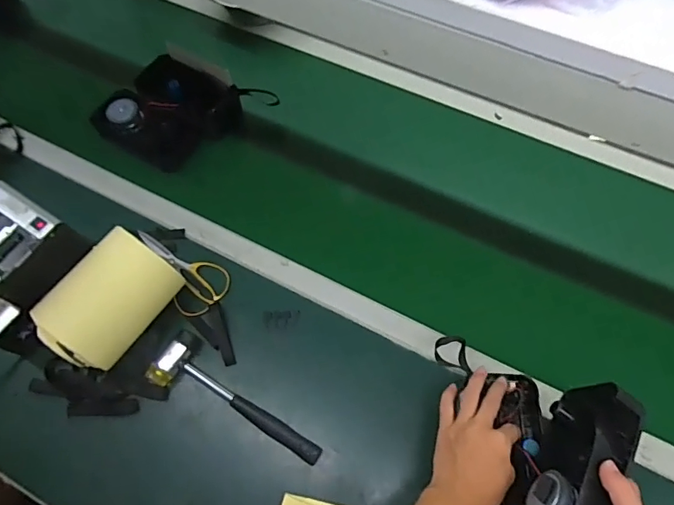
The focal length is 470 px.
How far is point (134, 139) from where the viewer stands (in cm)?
79.5

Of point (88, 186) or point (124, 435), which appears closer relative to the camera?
point (124, 435)

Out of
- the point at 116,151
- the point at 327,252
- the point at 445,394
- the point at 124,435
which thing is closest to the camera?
the point at 445,394

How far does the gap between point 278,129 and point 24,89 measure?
0.45 metres

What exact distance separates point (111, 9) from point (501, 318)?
108.4 cm

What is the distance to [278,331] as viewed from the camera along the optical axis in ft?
2.23

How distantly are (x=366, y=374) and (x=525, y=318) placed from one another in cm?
23.4

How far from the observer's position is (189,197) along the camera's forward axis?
788 mm

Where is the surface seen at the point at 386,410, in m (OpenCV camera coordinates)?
(0.067, 0.214, 0.638)

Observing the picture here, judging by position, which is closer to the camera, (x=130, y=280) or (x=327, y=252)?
(x=130, y=280)

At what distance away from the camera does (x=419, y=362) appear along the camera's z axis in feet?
2.14

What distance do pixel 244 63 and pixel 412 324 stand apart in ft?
1.66

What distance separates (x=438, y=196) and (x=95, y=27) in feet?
2.90

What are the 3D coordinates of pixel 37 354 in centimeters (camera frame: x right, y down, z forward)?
(-40.4, 13.8, 63.2)

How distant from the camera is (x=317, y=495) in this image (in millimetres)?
593

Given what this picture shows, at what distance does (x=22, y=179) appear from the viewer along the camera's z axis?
0.78 m

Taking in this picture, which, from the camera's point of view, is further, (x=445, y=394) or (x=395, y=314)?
(x=395, y=314)

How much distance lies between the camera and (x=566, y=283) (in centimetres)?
64.5

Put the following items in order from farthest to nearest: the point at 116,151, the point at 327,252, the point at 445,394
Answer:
the point at 116,151, the point at 327,252, the point at 445,394

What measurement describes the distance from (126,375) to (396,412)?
37.5 centimetres

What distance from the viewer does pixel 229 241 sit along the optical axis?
739mm

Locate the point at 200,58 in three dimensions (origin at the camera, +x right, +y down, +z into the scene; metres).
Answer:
(-0.235, -0.334, 0.806)

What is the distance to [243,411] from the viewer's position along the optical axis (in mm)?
625
